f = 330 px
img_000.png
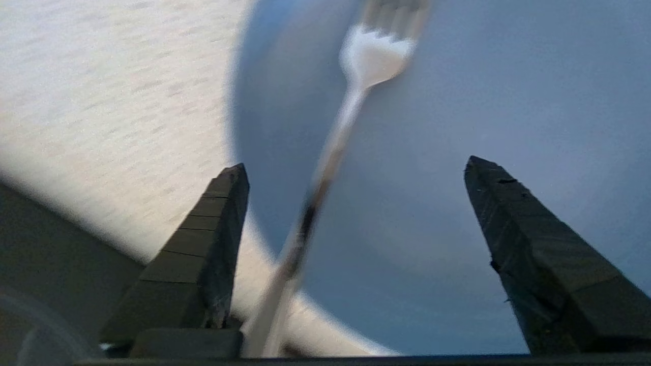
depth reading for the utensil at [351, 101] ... 15.6 centimetres
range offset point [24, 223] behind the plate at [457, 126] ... 5.1 centimetres
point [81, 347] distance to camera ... 20.8 centimetres
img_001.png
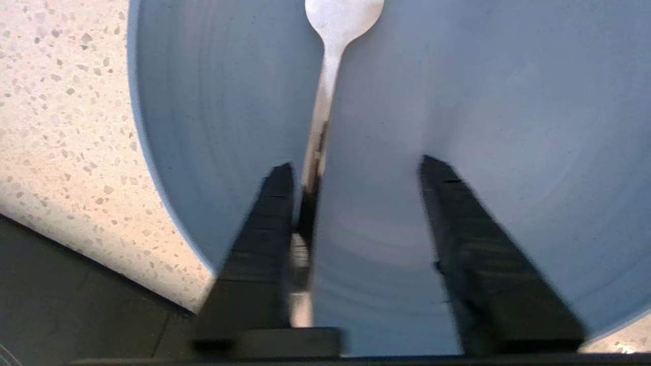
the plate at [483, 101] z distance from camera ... 12.3 centimetres
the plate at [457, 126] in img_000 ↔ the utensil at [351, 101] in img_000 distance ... 5.0 centimetres
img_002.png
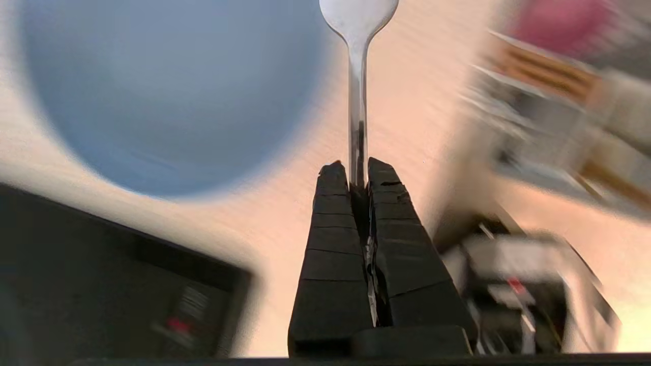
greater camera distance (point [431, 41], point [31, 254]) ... point [31, 254]
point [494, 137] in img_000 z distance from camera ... 14.8 centimetres
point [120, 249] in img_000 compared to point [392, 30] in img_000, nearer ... point [392, 30] in img_000
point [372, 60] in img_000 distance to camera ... 14.8 centimetres
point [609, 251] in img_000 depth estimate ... 14.0 centimetres
